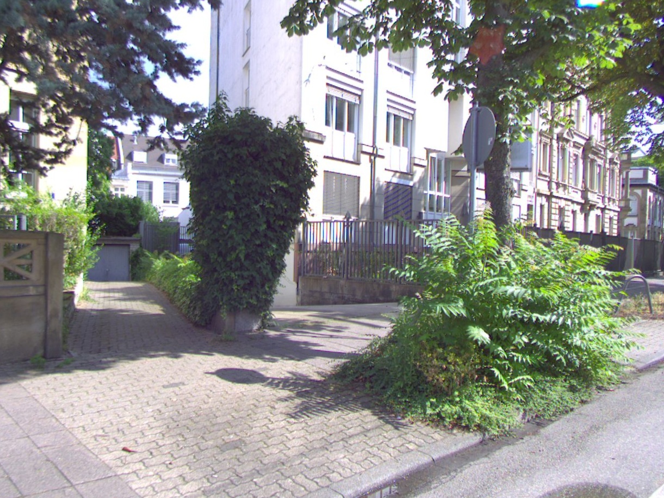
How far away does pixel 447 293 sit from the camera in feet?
17.4

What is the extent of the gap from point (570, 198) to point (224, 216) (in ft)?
117

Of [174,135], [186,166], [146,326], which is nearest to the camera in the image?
[174,135]

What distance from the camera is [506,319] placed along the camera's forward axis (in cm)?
551

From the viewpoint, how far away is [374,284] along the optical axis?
15.8 metres

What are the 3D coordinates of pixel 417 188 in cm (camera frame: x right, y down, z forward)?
(360, -246, 2360)

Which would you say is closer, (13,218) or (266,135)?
(266,135)

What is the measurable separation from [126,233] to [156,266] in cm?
1968

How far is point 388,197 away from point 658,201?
5026 cm

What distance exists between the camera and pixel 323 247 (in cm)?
1734

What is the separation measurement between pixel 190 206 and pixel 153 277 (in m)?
9.23

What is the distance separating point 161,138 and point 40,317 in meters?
2.75

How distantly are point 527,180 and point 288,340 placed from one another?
1117 inches

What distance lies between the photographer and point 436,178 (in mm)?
26095

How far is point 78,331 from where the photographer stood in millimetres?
7448

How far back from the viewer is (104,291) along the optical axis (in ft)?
42.7

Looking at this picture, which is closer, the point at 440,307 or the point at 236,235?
the point at 440,307

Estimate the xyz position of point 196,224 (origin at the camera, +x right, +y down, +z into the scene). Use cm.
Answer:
(-208, -36, 808)

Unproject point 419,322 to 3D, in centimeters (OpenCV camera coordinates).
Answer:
(90, 75, 579)

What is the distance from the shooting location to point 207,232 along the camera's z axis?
7.48 meters

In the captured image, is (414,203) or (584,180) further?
(584,180)

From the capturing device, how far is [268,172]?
7651mm

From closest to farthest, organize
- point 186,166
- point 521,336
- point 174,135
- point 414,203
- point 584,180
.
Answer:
point 521,336
point 174,135
point 186,166
point 414,203
point 584,180
